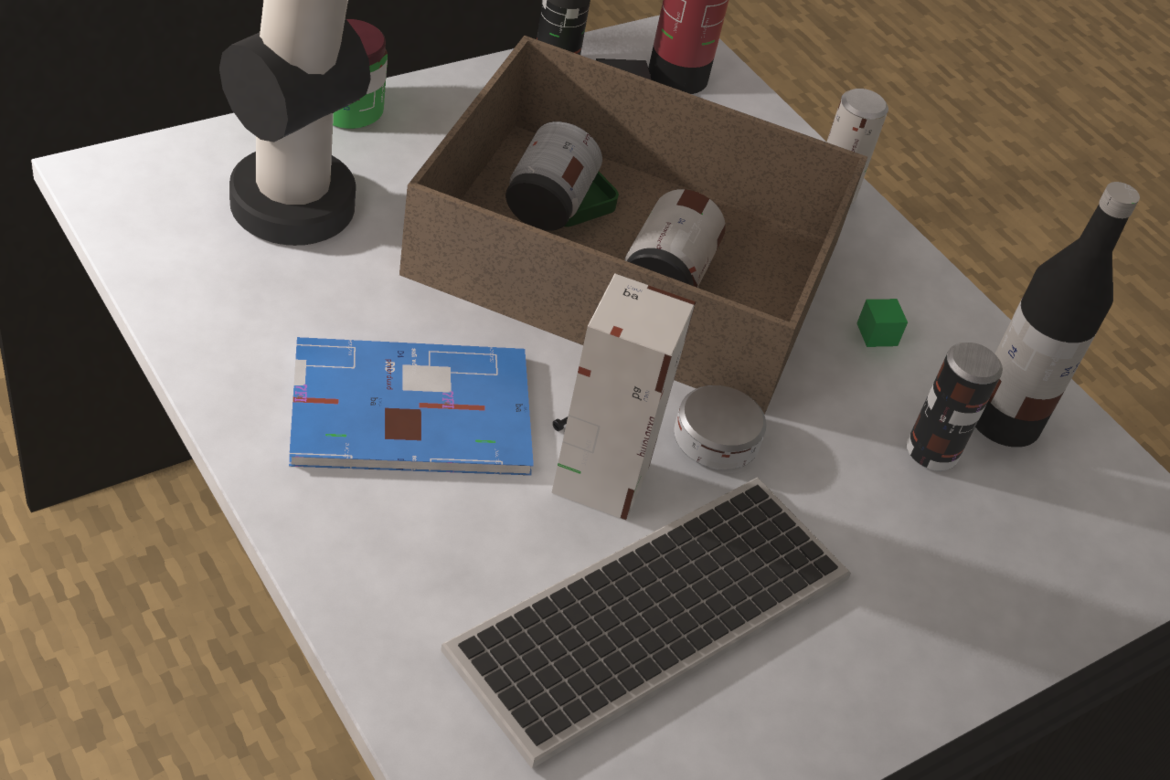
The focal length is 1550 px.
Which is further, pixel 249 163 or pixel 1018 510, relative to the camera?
pixel 249 163

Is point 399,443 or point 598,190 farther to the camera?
point 598,190

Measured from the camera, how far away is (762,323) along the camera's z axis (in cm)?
146.3

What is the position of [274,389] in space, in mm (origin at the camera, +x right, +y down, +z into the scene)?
(-293, 0, 1464)

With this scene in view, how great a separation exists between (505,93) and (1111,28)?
103.75 inches

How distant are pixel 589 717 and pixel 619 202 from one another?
2.195ft

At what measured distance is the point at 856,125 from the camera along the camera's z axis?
1698 millimetres

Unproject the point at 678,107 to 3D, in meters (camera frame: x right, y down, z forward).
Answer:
(0.102, -0.309, 1.694)

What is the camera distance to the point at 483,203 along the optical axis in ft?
5.544

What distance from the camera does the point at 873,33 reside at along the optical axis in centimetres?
367.7

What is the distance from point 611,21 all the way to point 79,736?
207.0cm

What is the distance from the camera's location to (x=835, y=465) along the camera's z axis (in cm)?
150.7

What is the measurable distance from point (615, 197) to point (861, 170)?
0.875ft

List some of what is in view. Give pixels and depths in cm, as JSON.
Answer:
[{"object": "cube", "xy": [882, 322], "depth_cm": 160.7}, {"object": "keyboard", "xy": [642, 619], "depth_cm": 132.6}]

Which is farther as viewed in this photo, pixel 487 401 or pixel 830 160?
pixel 830 160

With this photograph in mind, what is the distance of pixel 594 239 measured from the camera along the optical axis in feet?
5.501

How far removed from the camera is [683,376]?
1.545 m

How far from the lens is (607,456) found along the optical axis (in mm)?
1370
